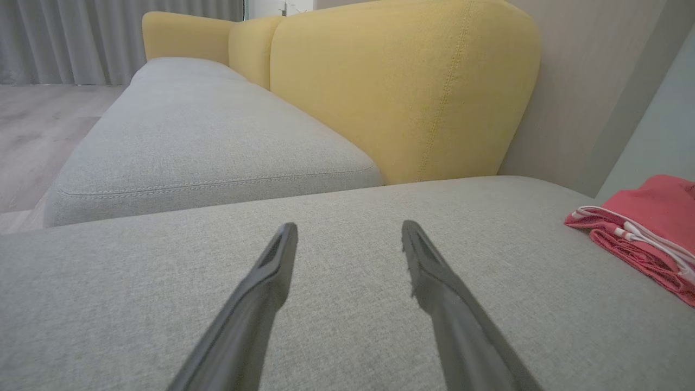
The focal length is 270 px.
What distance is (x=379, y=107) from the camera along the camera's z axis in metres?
0.625

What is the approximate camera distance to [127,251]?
0.194 meters

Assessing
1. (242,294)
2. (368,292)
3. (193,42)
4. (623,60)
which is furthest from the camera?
(193,42)

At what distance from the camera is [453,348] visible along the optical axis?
64mm

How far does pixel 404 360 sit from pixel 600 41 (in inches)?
29.12

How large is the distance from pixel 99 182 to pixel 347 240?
360mm

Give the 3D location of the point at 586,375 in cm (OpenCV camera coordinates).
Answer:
(14.1, 9.9, 14.8)

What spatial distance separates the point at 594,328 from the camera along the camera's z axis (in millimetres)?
180

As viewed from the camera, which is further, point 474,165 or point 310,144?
point 474,165

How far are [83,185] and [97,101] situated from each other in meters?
2.479

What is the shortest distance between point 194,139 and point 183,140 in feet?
0.057

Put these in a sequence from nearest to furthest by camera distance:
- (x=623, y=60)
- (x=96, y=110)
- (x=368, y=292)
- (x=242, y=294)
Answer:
(x=242, y=294) < (x=368, y=292) < (x=623, y=60) < (x=96, y=110)

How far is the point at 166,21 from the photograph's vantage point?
202.2 cm

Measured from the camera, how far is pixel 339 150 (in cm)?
56.2

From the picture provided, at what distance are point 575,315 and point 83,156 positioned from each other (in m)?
0.632

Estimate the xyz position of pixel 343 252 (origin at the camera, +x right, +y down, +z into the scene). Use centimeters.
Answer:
(-0.4, 3.7, 21.7)

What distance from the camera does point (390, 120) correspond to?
0.601m

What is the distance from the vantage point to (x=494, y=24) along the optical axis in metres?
0.466

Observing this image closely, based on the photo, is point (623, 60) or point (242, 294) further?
point (623, 60)

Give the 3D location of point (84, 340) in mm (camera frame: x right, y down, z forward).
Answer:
(-137, 69, 130)

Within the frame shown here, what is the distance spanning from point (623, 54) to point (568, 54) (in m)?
0.101

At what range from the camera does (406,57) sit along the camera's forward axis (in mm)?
541

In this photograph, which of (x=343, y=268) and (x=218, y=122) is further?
(x=218, y=122)
